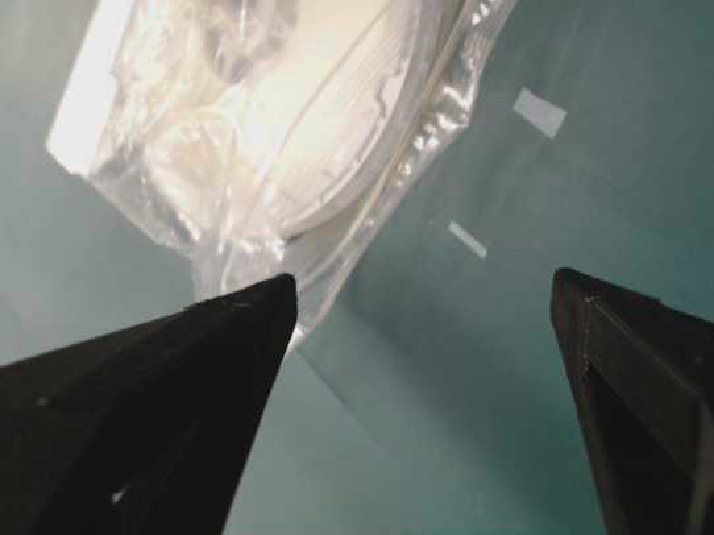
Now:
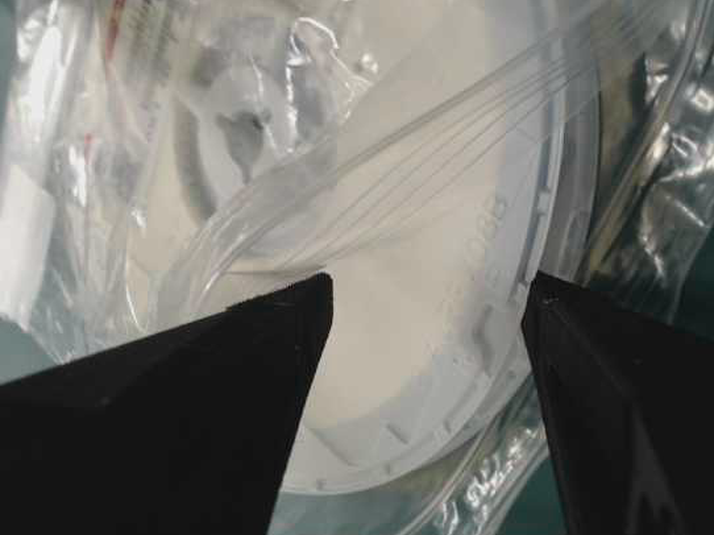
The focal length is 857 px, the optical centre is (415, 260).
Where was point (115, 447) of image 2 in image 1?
on the gripper
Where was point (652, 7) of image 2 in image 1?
out of view
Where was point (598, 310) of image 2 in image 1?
on the gripper
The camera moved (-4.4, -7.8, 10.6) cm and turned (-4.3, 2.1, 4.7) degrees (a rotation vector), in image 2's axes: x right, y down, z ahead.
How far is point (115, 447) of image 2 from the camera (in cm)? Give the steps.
Same point in image 1: it moves with the camera, so can't triangulate
Depth ≈ 8.2 cm
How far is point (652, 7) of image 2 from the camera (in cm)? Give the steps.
Same point in image 1: out of view, so can't triangulate
Depth ≈ 14.3 cm
